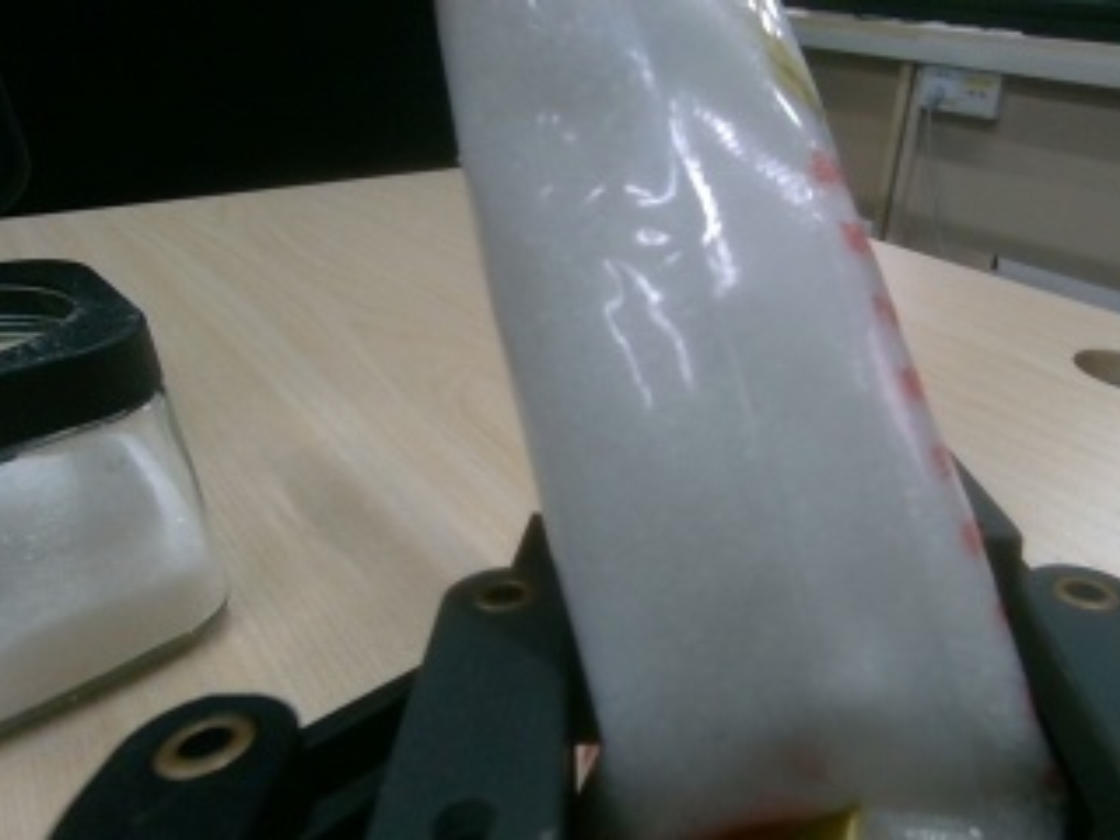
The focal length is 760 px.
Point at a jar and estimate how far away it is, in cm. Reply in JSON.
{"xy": [43, 509], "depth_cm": 15.4}
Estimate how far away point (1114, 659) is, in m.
0.067
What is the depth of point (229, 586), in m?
0.211
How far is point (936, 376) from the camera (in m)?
0.356
